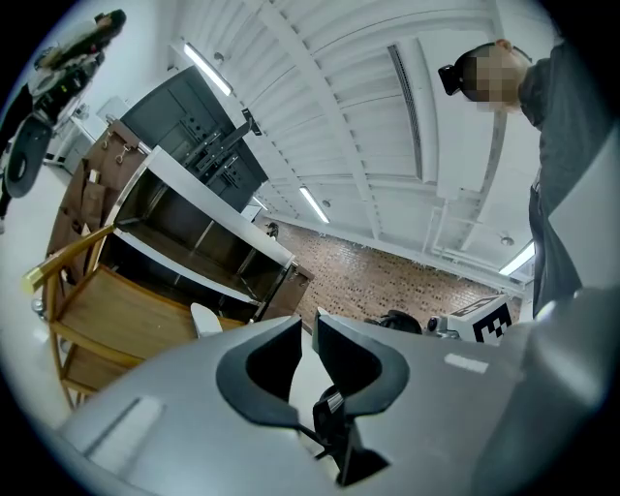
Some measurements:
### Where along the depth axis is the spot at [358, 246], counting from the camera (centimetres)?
roughly 388 cm

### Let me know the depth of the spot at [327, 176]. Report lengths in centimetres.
roughly 293 cm

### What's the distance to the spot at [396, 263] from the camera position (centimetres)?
roughly 316 cm

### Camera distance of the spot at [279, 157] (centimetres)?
roughly 312 cm

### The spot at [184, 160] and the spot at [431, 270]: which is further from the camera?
the spot at [431, 270]

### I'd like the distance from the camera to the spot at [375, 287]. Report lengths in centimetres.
roughly 308 cm

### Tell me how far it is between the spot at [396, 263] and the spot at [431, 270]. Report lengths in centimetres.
roughly 82 cm

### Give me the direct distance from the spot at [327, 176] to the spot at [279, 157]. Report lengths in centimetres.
roughly 129 cm

